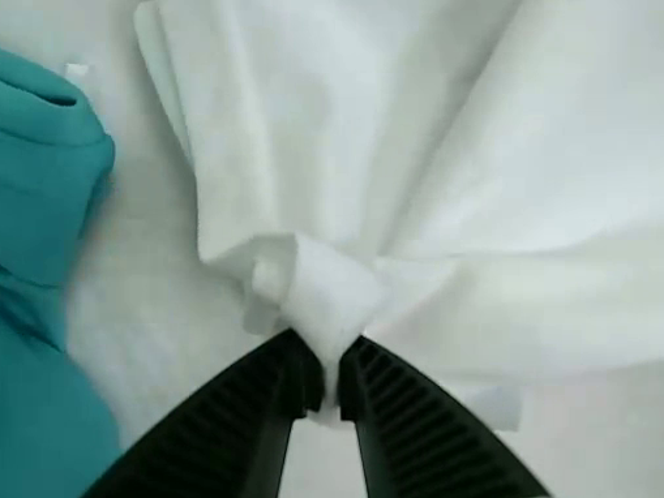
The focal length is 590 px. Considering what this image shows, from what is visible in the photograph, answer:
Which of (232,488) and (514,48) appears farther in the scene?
(514,48)

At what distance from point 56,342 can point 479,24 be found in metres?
0.153

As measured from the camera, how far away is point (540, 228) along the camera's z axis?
0.546 feet

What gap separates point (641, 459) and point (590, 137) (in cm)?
11.7

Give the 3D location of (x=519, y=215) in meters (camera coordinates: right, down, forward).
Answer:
(0.053, -0.009, 0.165)

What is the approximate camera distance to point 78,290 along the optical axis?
0.615 ft

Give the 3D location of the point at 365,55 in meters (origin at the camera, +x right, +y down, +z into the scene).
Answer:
(0.009, -0.052, 0.160)

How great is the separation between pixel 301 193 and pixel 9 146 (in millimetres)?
70

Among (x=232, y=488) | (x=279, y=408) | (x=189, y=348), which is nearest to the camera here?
(x=232, y=488)

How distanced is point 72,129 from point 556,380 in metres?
0.159

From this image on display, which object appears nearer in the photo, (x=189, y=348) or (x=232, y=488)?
(x=232, y=488)

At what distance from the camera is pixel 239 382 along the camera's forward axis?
0.108 metres

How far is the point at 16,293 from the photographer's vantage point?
0.513 ft

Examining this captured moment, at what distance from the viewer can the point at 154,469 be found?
0.087 meters

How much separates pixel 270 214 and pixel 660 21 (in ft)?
0.373

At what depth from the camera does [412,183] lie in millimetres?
168

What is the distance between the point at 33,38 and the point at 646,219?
177 mm

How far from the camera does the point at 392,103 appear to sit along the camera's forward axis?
0.541 feet

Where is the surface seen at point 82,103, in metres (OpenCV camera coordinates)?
(-0.054, -0.032, 0.132)

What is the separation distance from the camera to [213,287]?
0.186m

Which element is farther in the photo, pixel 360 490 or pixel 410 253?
pixel 360 490

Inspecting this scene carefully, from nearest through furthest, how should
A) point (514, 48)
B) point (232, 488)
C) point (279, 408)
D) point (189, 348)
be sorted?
point (232, 488)
point (279, 408)
point (514, 48)
point (189, 348)

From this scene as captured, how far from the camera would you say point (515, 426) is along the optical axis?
0.196 m
